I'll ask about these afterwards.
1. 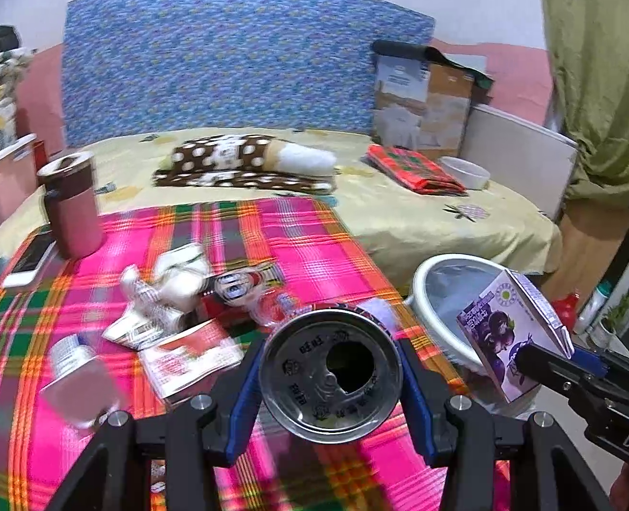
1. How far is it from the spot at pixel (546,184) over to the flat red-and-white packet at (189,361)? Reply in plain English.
Straight line: 50.7 inches.
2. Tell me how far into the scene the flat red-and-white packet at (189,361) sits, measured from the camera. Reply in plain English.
Estimated at 7.9 inches.
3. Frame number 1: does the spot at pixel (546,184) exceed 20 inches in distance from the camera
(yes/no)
Yes.
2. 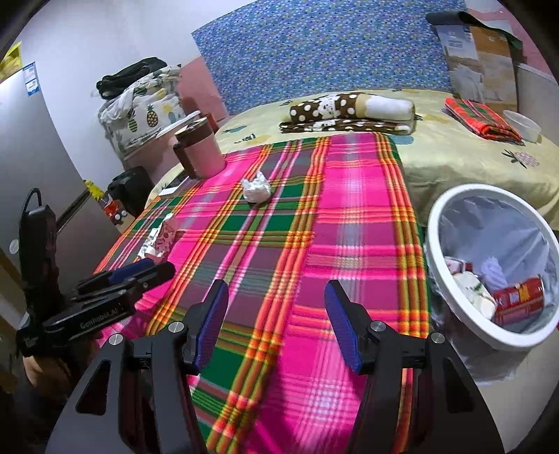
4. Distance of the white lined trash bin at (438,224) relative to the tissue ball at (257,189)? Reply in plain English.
About 9.9 inches, straight-line.
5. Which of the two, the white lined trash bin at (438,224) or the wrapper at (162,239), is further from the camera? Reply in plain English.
The wrapper, by depth.
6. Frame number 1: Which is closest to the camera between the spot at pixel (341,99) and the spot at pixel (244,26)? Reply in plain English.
The closer one is the spot at pixel (244,26).
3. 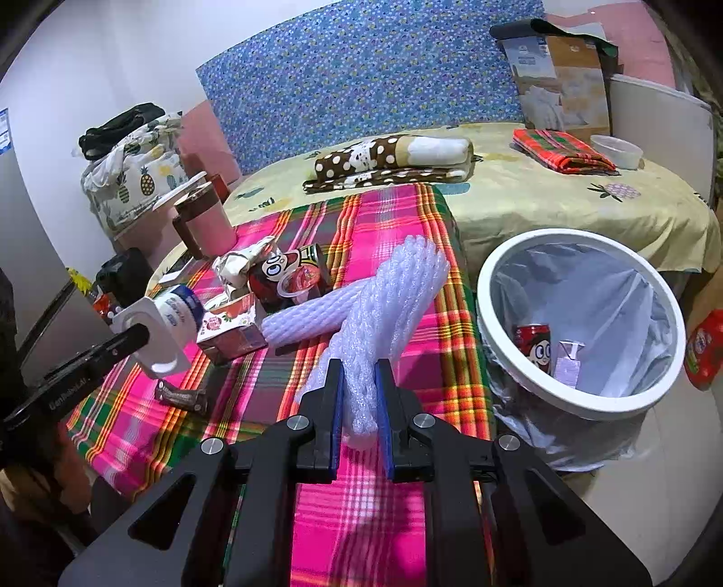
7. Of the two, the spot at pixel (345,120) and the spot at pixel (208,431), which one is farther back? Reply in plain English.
The spot at pixel (345,120) is further away.
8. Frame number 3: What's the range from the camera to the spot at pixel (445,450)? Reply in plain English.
It's roughly 2.6 inches from the lens.
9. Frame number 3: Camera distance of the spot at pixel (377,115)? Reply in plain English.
Roughly 46.4 inches.
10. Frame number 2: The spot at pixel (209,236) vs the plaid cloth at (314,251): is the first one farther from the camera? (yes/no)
Yes.
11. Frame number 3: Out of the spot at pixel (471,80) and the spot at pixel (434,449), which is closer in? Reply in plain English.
That would be the spot at pixel (434,449).
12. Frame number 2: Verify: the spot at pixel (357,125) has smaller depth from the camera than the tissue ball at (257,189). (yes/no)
No.
